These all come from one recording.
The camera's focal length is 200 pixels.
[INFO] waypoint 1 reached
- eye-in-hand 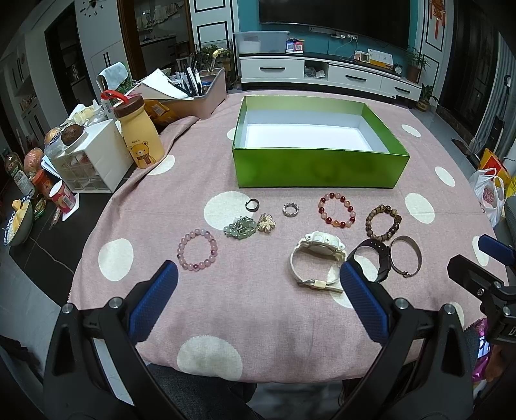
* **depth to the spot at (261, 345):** 16.9 cm
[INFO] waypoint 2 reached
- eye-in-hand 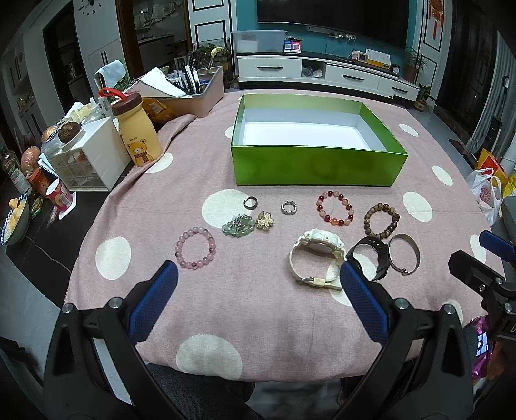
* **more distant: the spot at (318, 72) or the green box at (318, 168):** the spot at (318, 72)
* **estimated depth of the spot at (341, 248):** 20.2 cm
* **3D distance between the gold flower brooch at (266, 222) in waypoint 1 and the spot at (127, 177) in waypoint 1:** 31.2 cm
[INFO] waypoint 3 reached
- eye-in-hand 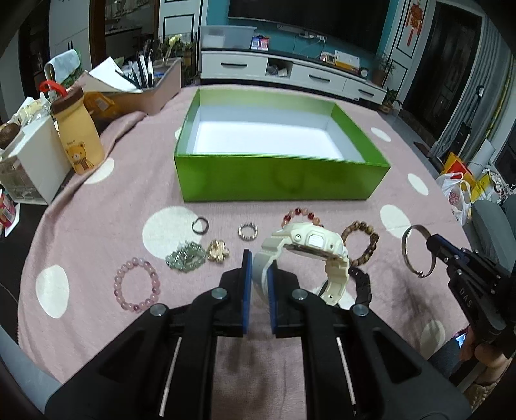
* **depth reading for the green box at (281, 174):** 21.7 cm
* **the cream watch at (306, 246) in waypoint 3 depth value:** 10.2 cm
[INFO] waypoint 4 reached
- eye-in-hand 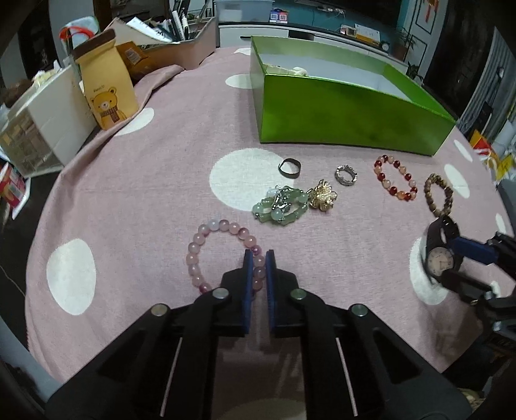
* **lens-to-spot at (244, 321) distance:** 6.8 cm
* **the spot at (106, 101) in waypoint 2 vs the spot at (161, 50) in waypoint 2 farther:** the spot at (161, 50) in waypoint 2
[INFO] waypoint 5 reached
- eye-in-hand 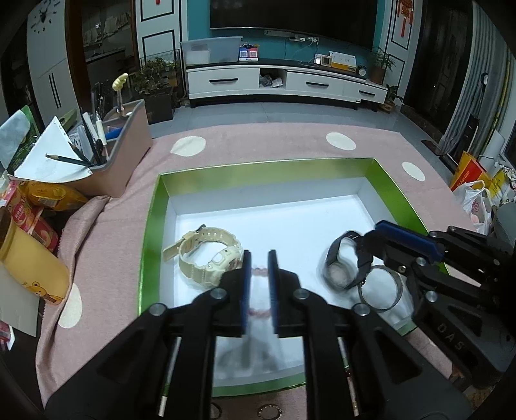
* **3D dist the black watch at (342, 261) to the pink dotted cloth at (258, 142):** 26.2 cm
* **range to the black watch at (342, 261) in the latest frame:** 21.1 cm
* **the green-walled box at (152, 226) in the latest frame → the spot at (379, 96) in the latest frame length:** 237.7 cm
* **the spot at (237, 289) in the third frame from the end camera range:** 8.1 cm
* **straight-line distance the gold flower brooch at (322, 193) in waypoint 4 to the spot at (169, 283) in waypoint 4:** 12.9 cm
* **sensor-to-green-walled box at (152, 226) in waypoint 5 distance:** 16.0 cm
